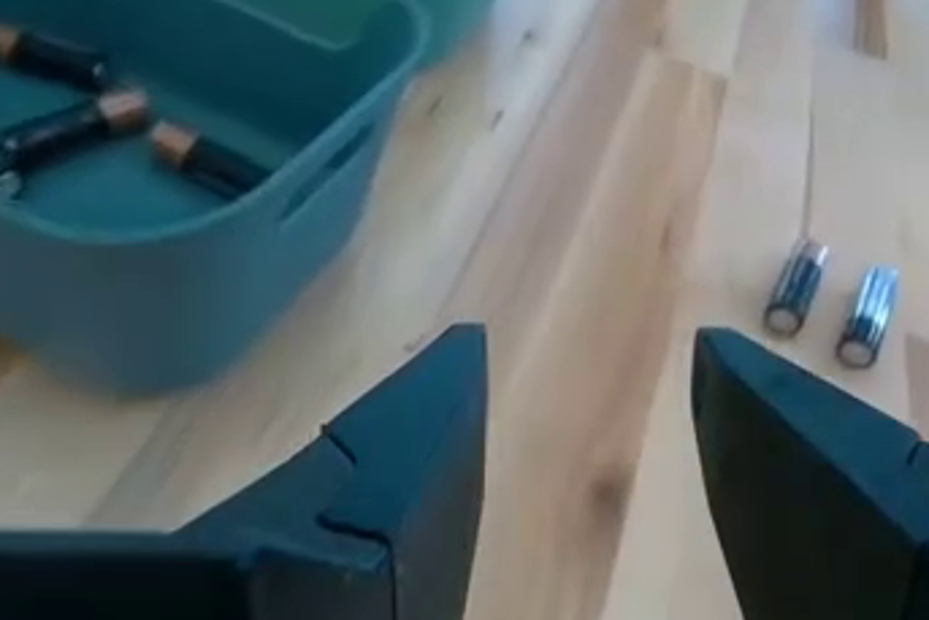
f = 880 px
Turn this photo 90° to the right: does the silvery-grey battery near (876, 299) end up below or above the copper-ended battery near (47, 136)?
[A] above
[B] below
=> [B]
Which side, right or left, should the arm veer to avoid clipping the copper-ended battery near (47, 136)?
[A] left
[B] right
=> [B]
